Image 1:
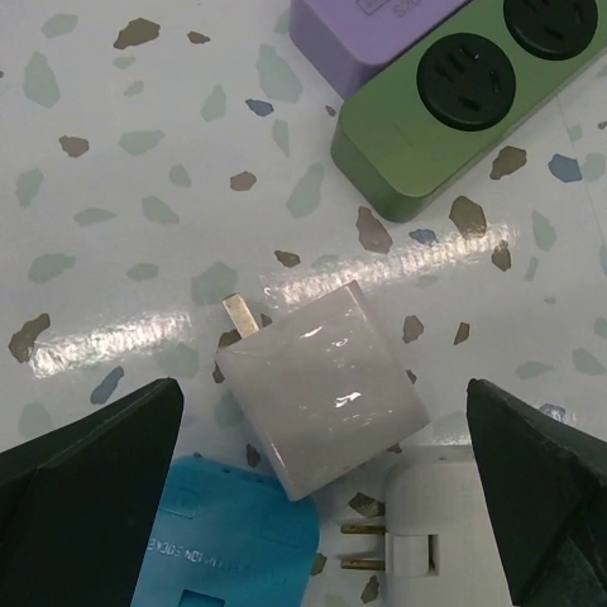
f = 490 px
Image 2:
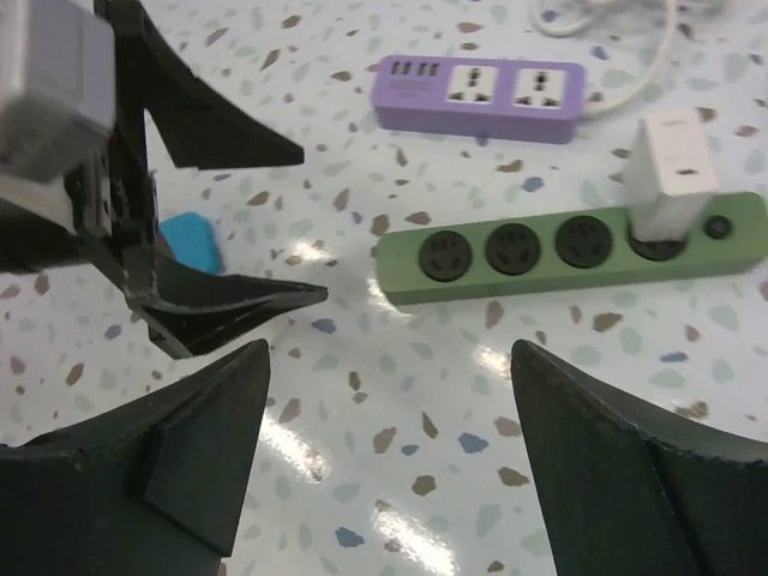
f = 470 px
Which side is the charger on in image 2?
right
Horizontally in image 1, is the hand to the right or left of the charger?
left
